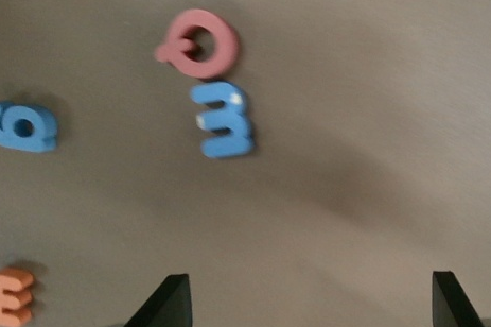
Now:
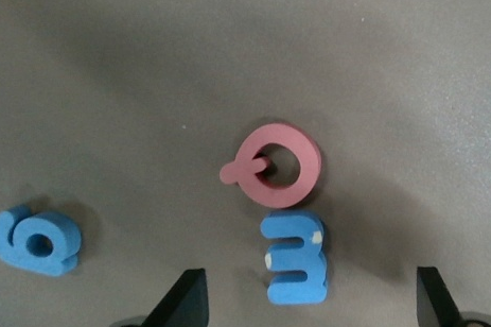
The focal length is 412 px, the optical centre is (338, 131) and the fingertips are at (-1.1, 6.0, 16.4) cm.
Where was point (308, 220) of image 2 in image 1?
[228, 85]
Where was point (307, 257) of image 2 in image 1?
[231, 116]
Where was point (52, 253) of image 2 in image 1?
[34, 134]
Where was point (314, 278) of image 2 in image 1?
[238, 133]
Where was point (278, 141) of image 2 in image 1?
[198, 23]
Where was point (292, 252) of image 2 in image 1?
[218, 112]
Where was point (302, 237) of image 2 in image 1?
[225, 100]
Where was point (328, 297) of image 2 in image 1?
[252, 150]
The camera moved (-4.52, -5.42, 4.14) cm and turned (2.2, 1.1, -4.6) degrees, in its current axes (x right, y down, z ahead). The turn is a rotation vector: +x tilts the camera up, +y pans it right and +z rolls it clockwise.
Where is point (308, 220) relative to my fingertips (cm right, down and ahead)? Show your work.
Same point in image 1: (228, 85)
Lens distortion: small
With the camera's turn undone = (228, 85) rotated by (-2.2, -1.1, 4.6) degrees = (223, 92)
Parallax in y = 92 - 220 = -128 px
Pixels from centre = 92 - 131 = -39 px
Depth = (focal length × move down - pixels from centre × move ahead) / parallax = (412 × (-5.42) - (-39) × 4.14) / (-128) = (-2233.04 - (-161.46)) / (-128) = -2071.58 / (-128) = 16.2 cm
Right of the camera = (x - centre x) × depth / focal length = (308 - 338) × 16.2 / 412 = -1.2 cm
Down from the camera = (y - centre y) × depth / focal length = (220 - 131) × 16.2 / 412 = 3.5 cm
Offset = (right, down, depth) - fingertips = (-1.2, 3.5, 16.2) - (-1.1, 6.0, 16.4) = (-0.1, -2.5, -0.2) cm
Between the fingers? no
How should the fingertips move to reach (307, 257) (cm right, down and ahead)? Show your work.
Same point in image 1: (231, 116)
Lens distortion: small
With the camera's turn undone = (231, 116) rotated by (-2.2, -1.1, 4.6) degrees = (224, 123)
Parallax in y = 123 - 257 = -134 px
Pixels from centre = 123 - 131 = -8 px
Depth = (focal length × move down - pixels from centre × move ahead) / parallax = (412 × (-5.42) - (-8) × 4.14) / (-134) = (-2233.04 - (-33.12)) / (-134) = -2199.92 / (-134) = 16.4 cm
Right of the camera = (x - centre x) × depth / focal length = (307 - 338) × 16.4 / 412 = -1.2 cm
Down from the camera = (y - centre y) × depth / focal length = (257 - 131) × 16.4 / 412 = 5.0 cm
Offset = (right, down, depth) - fingertips = (-1.2, 5.0, 16.4) - (-1.1, 6.0, 16.4) = (-0.1, -1.0, 0.0) cm
Between the fingers? yes
